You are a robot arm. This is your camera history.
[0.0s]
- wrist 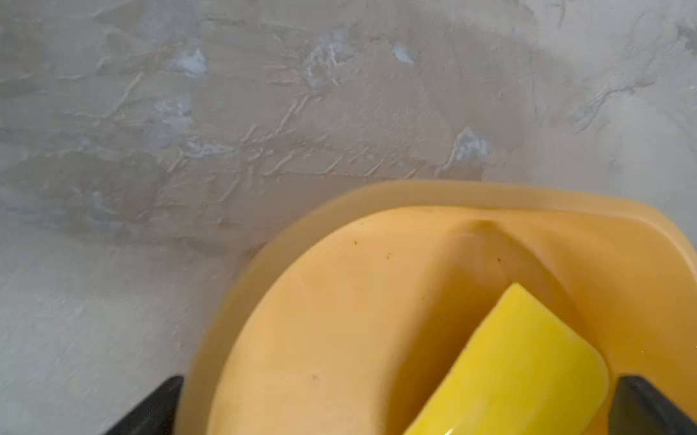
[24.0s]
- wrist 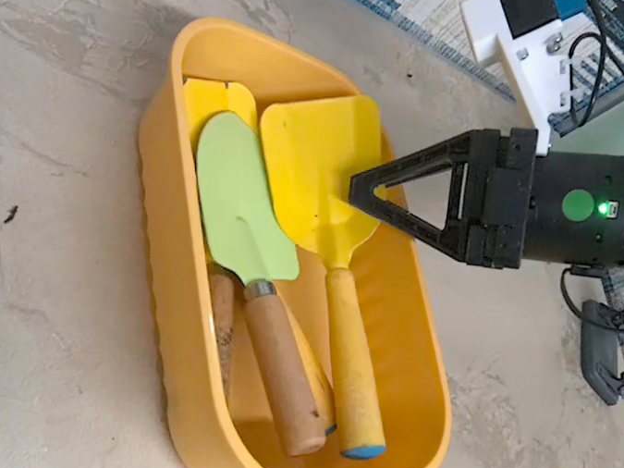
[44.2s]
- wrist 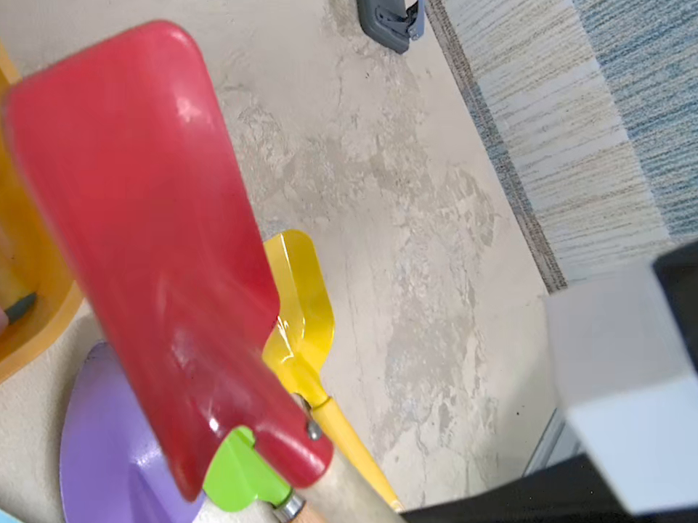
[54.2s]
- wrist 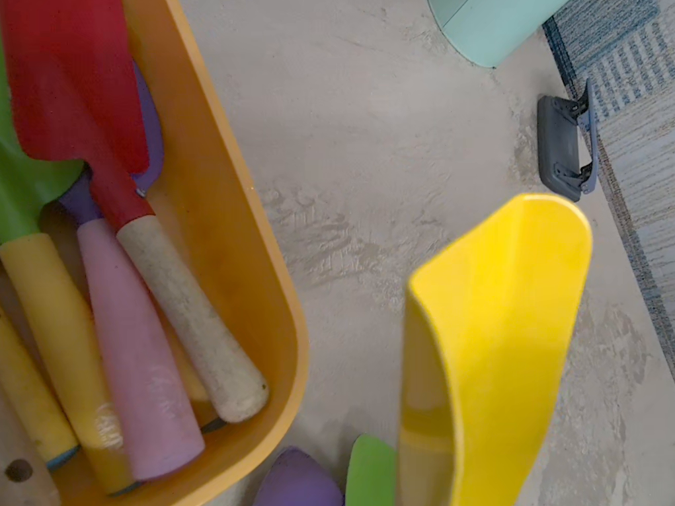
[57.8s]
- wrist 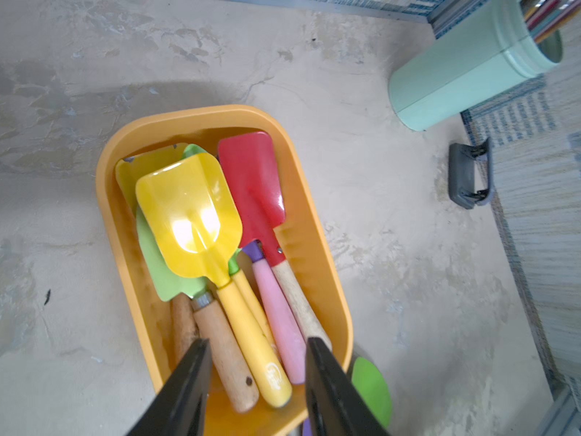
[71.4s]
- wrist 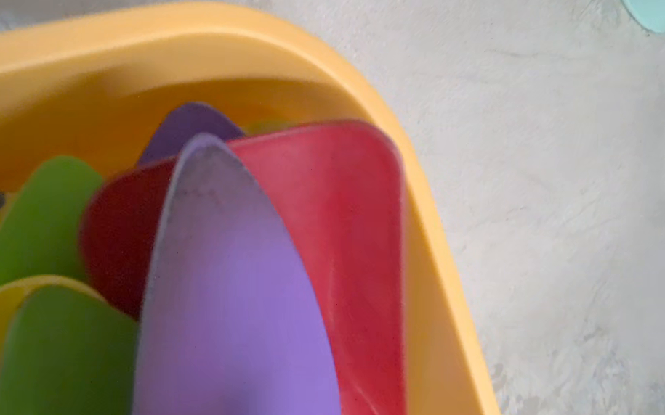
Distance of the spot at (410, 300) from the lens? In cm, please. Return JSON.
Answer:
{"estimate_cm": 12.3}
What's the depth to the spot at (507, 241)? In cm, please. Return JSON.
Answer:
{"estimate_cm": 24.3}
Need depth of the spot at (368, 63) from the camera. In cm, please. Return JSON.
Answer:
{"estimate_cm": 20.0}
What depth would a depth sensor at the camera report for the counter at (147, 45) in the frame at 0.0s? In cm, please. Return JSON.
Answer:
{"estimate_cm": 13.7}
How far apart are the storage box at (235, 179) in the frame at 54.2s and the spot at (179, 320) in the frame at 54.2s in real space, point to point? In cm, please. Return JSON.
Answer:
{"estimate_cm": 6.0}
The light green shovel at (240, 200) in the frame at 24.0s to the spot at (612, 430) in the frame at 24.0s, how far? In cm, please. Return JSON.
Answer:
{"estimate_cm": 49.1}
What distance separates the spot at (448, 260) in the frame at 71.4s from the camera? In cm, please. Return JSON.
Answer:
{"estimate_cm": 11.7}
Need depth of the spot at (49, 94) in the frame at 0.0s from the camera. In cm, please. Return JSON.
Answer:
{"estimate_cm": 13.1}
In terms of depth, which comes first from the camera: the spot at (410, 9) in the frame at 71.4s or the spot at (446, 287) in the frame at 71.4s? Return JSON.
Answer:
{"estimate": "spot at (446, 287) in the frame at 71.4s"}
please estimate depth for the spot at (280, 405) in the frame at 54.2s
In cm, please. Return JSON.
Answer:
{"estimate_cm": 18.4}
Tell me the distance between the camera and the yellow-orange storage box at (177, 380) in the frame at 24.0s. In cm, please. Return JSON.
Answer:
{"estimate_cm": 29.2}
